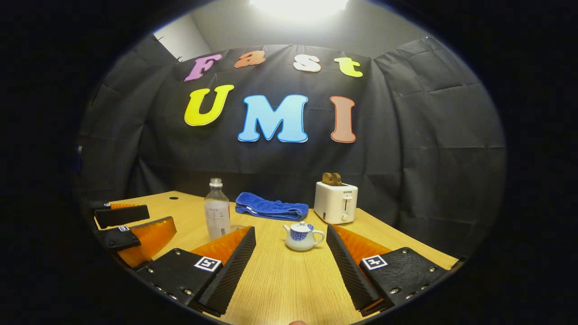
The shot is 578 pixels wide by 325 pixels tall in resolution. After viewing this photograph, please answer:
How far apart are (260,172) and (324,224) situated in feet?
1.279

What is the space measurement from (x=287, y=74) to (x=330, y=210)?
869mm

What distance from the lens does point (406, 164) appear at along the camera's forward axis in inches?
21.86

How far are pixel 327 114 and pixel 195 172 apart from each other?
2.589 ft

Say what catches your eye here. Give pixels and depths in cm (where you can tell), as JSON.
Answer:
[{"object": "bright ceiling light", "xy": [298, 6]}, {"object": "small white-and-blue teapot", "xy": [302, 236], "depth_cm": 30.6}, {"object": "pale wooden table", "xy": [280, 280]}]

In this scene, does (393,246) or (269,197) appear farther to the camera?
(269,197)

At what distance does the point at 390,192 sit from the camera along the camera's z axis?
0.617 m

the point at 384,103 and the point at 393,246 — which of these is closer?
the point at 393,246

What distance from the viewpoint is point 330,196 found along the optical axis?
49.2cm

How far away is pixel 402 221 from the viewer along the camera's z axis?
19.86 inches

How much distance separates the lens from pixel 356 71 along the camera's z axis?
756mm

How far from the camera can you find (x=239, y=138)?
666mm

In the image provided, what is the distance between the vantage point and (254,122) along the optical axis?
0.672m

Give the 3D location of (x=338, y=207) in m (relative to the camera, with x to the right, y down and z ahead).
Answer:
(0.177, 0.171, 0.477)

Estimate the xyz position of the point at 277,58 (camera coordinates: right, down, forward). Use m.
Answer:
(-0.079, -0.848, 0.740)

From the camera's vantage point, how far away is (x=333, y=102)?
0.719 meters

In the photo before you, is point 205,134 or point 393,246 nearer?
point 393,246

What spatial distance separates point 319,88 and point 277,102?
27.7 cm
